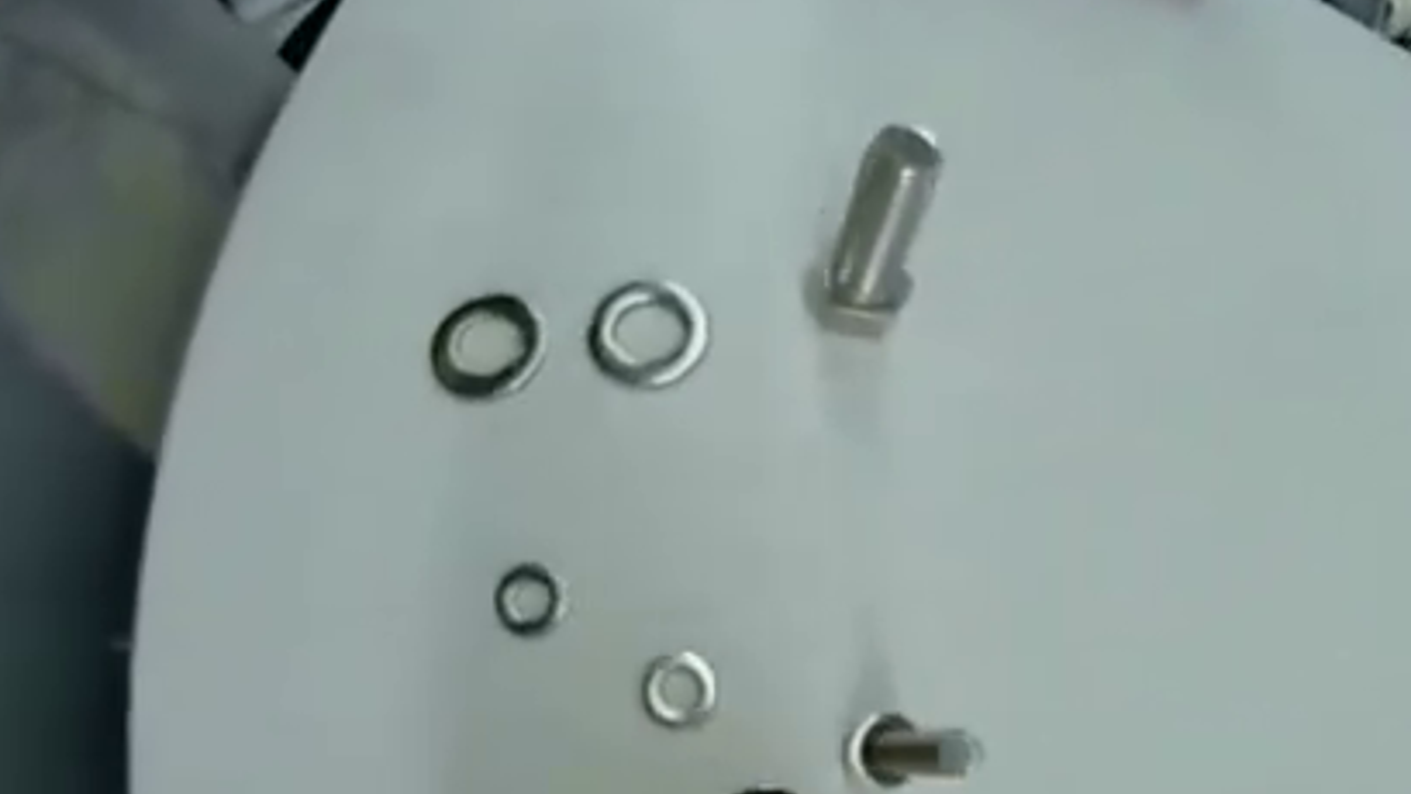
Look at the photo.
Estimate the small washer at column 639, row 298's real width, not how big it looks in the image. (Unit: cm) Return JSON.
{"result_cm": 3.4}
